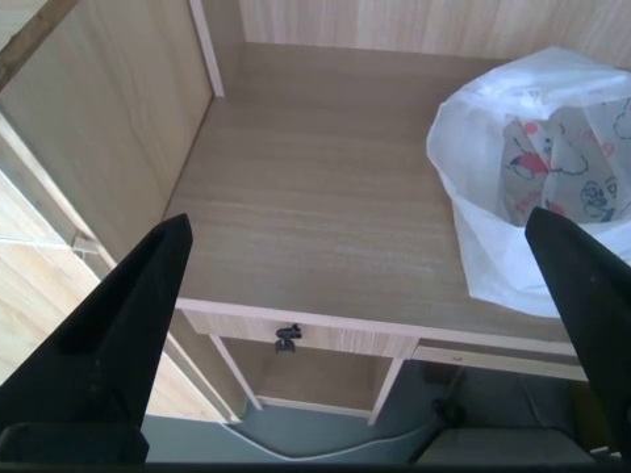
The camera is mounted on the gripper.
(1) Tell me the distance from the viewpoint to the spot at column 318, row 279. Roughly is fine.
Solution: Roughly 18 in.
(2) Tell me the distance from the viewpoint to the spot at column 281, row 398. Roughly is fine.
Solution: Roughly 37 in.
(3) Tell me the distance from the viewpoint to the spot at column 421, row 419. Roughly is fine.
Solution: Roughly 39 in.
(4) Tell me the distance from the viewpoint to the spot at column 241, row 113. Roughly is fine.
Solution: Roughly 24 in.
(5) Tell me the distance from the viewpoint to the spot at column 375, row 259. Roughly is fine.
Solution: Roughly 18 in.
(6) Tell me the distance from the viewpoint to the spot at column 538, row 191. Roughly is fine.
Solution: Roughly 20 in.
